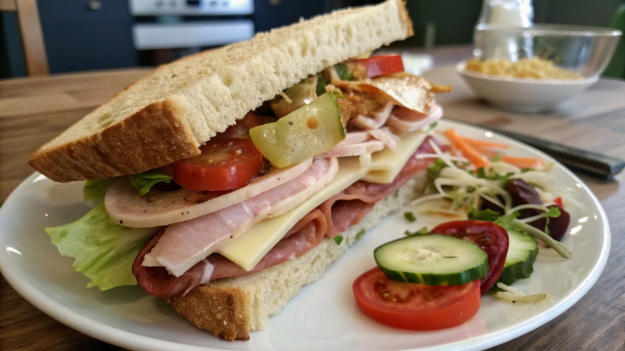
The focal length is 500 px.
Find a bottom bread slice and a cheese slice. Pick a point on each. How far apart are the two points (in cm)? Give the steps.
Bottom bread slice: pixel (277, 281), depth ~ 18.3 cm
Cheese slice: pixel (343, 180), depth ~ 21.7 cm
Gap across the image ~ 4.6 cm
Depth gap = 21.7 - 18.3 = 3.4 cm
Distance = sqrt(gap across the image**2 + depth gap**2) = sqrt(4.6**2 + 3.4**2) = 5.7 cm
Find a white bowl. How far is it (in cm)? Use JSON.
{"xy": [522, 90], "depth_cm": 39.6}
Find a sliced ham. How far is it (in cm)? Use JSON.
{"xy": [290, 244], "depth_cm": 19.4}
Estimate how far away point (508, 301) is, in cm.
17.4
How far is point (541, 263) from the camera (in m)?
0.198
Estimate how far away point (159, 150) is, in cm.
16.5
